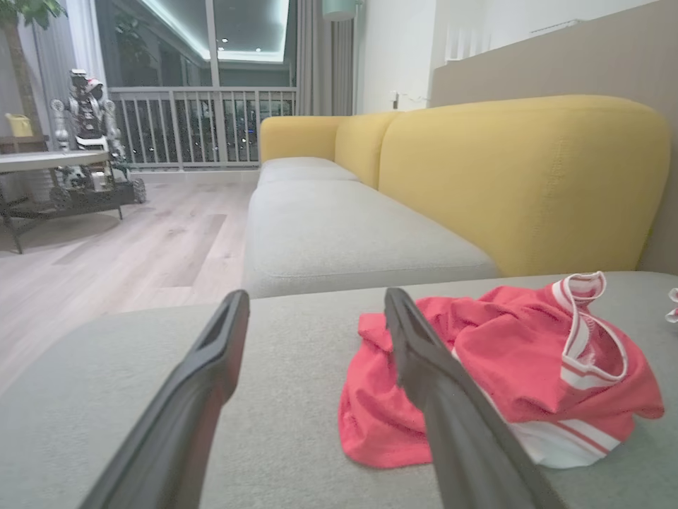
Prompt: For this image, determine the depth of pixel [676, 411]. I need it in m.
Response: The depth is 0.308 meters.

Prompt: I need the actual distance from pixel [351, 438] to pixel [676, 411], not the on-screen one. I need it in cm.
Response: ~29.8 centimeters

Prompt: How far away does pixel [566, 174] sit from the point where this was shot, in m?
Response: About 0.717 meters from the camera.

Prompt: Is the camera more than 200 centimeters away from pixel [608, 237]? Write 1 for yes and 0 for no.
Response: 0

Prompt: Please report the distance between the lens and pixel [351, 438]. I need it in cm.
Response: It's roughly 26.6 centimeters from the lens.

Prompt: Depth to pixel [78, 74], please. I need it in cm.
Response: Maybe 231.7 centimeters.

